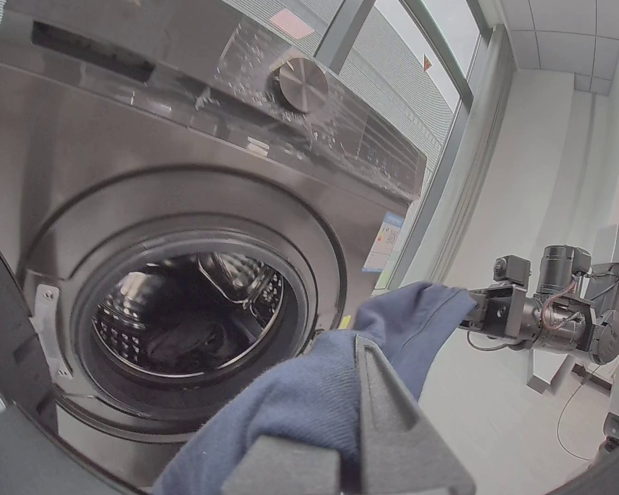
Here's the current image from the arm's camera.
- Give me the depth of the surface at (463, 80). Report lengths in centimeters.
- 146.2 cm
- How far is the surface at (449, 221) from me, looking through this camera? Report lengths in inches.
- 68.2 in
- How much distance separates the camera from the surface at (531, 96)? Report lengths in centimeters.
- 154.9 cm
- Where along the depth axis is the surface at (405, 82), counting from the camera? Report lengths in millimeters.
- 1232 mm
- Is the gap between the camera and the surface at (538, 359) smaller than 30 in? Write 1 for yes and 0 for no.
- 0
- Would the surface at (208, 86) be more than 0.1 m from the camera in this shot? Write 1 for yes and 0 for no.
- 1
